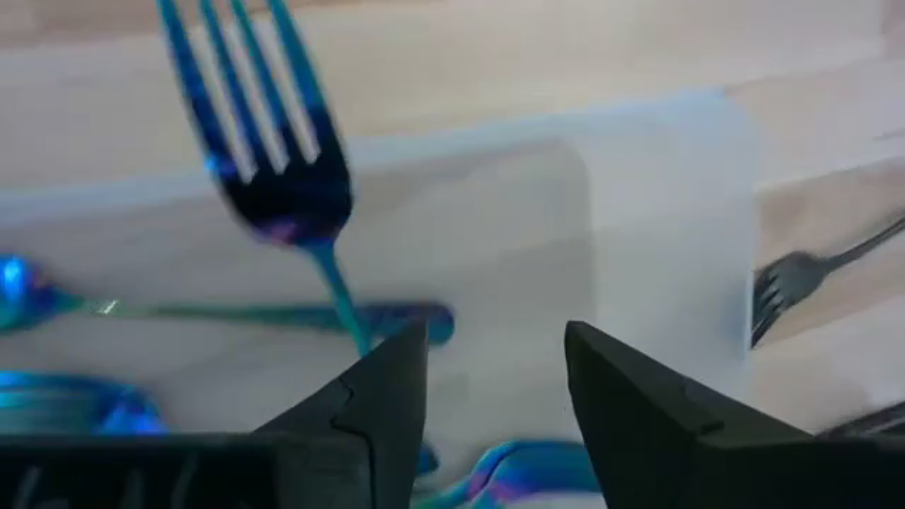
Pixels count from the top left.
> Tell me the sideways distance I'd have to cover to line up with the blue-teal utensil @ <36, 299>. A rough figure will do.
left by 14 cm
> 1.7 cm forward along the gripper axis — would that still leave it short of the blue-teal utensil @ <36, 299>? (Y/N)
Y
